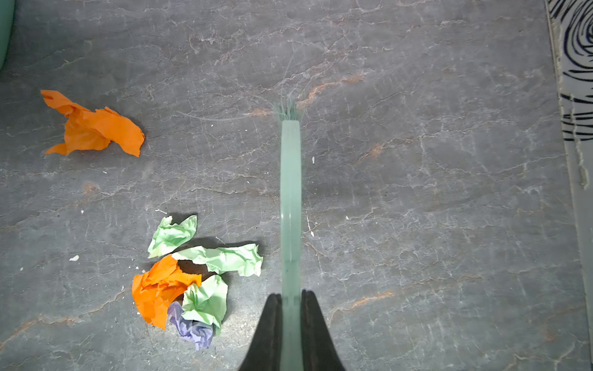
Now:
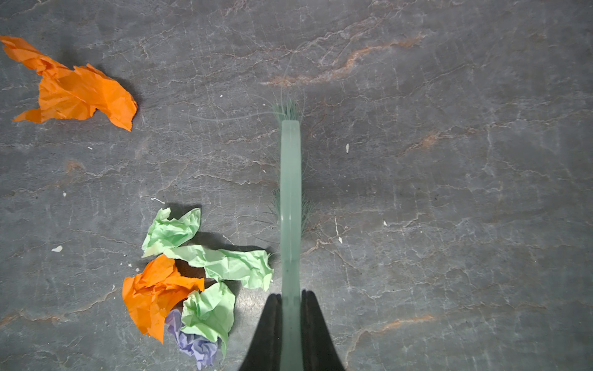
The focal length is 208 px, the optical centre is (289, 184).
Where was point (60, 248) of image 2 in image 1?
[77, 257]
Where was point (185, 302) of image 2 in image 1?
[186, 293]
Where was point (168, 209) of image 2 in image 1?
[170, 217]
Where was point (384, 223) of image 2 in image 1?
[346, 217]
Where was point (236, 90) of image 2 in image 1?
[223, 120]
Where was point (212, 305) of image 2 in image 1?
[208, 295]
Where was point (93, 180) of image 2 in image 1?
[106, 198]
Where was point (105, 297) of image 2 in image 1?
[115, 297]
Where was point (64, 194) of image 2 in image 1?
[82, 211]
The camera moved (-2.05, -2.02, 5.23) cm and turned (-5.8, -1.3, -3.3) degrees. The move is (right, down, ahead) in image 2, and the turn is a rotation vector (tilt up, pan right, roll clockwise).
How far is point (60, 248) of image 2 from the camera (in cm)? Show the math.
Same point in image 1: (77, 257)
Lens distortion: small
With the camera's turn undone = (77, 257) rotated by (5.8, 1.3, 3.3) degrees = (89, 221)
Shift in x = 89 − 60 = 29 px
Pixels from centre = 89 − 289 = -200 px
Depth = (focal length × move right − pixels from centre × move ahead) / shift = (208 × (-2.05) − (-200) × 5.23) / 29 = (-426.4 − (-1046)) / 29 = 619.6 / 29 = 21.4 cm
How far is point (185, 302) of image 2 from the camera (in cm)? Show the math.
Same point in image 1: (186, 293)
Lens distortion: small, but non-square pixels can throw off triangulation
Depth ≈ 19.7 cm
